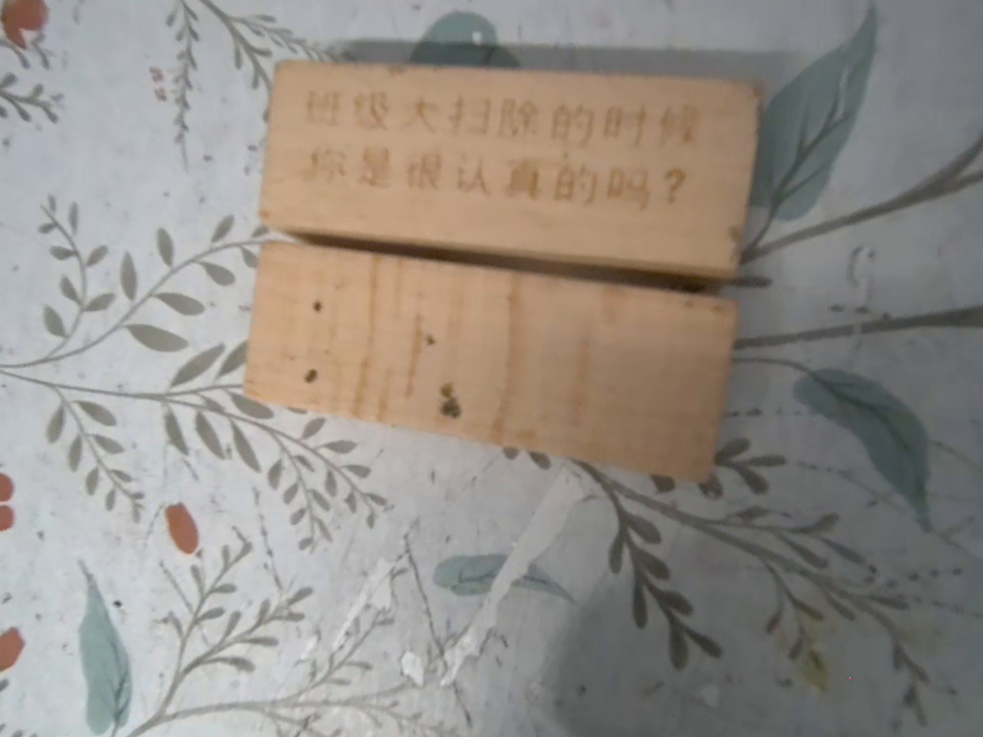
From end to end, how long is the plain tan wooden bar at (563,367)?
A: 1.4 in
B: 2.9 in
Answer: B
